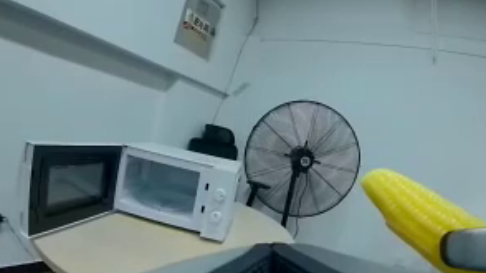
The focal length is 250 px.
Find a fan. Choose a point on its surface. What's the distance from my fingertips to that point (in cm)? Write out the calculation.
Where the fingertips would meet: pixel (282, 240), depth ~ 11.0 cm
Fan: pixel (301, 151), depth ~ 166.0 cm
Ahead = object depth - fingertip depth = 166.0 - 11.0 = 155.0 cm
Right of the fingertips ~ 23.7 cm
Down from the fingertips ~ 12.0 cm
Straight-line distance = sqrt(ahead**2 + right**2 + down**2) = sqrt(155.0**2 + 23.7**2 + 12.0**2) = 157.3 cm
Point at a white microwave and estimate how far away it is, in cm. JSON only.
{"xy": [70, 182], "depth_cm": 60.2}
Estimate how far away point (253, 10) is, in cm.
258.4
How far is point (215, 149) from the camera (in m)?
2.190
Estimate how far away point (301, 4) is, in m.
2.390
